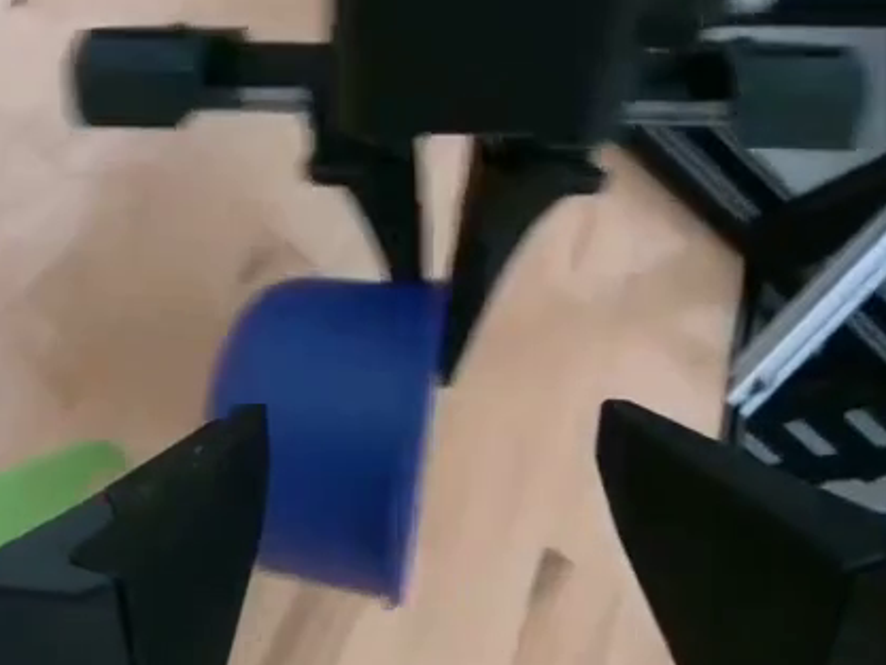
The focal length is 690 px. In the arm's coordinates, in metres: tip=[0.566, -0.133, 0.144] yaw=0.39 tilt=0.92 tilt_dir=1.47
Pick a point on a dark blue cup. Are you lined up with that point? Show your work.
Dark blue cup: pixel (321, 428)
Spot straight below the gripper: (341, 470)
Offset right in the image: about -0.003 m
Offset up in the image: about 0.009 m
Image right, in the arm's axes = (cos(yaw), sin(yaw)) = (cos(0.39), sin(0.39)) = (0.925, 0.380)
Image up, in the arm's axes = (-sin(yaw), cos(yaw)) = (-0.380, 0.925)
Move = offset right * image right + offset up * image up = -0.003 * (0.925, 0.380) + 0.009 * (-0.380, 0.925) = (-0.006, 0.007) m
Goal = tip + move = (0.566, -0.133) + (-0.006, 0.007) = (0.560, -0.126) m
Distance to move = sqrt((-0.006)^2 + 0.007^2) = 0.009 m
Lined up (within 0.02 m)? 0.009 < 0.02, so yes
